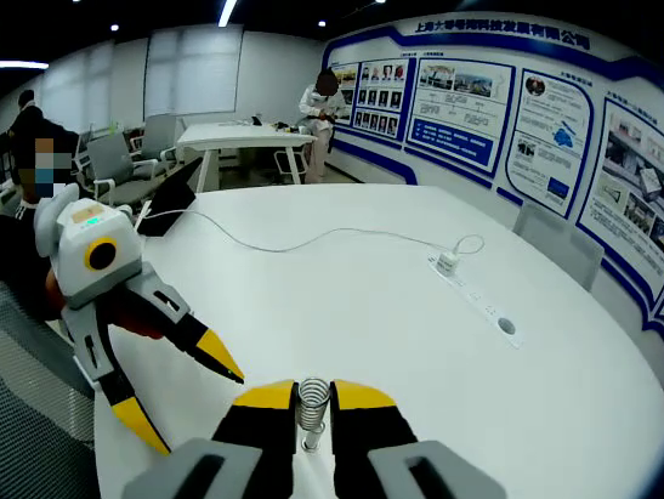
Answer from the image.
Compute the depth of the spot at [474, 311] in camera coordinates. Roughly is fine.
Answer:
approximately 39 centimeters
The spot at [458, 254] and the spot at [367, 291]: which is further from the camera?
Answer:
the spot at [458, 254]
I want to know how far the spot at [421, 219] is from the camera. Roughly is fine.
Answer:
approximately 71 centimeters
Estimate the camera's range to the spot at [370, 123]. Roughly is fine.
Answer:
approximately 316 centimeters
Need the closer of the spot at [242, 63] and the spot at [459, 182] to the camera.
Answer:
the spot at [459, 182]
